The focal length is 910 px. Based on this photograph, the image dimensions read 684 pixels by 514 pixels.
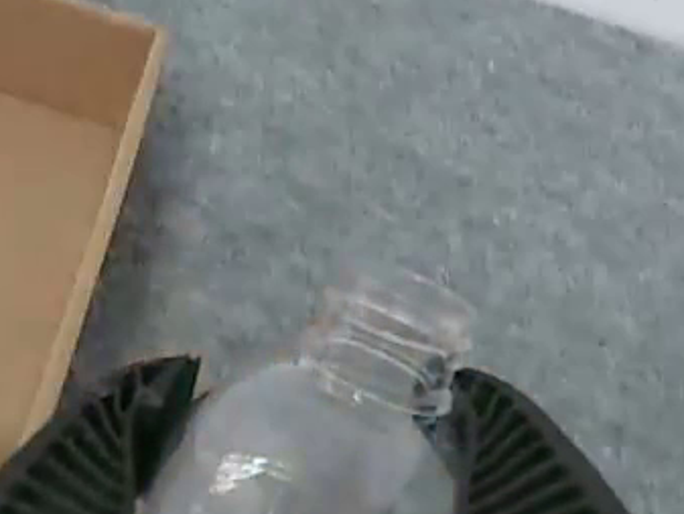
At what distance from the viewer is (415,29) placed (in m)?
0.414

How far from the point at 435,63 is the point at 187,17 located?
112mm

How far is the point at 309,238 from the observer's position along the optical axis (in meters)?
0.326

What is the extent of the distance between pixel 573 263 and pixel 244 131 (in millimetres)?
140

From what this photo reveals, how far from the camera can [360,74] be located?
15.12 inches

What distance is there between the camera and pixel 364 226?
1.108 feet

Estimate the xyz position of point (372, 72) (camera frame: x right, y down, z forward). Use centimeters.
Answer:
(1.3, -7.9, 38.8)

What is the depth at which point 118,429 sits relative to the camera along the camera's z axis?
0.355ft

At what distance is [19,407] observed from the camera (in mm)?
266

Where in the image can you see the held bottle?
(297, 492)

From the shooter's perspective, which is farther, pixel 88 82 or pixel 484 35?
pixel 484 35

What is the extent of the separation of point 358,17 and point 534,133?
9.4cm

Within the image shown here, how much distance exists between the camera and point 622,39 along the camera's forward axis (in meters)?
0.466

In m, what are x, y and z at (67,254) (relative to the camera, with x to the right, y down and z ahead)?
(-0.087, -0.001, 0.293)

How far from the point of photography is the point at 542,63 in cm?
43.1

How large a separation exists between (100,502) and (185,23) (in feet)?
0.967

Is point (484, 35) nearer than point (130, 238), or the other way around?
point (130, 238)
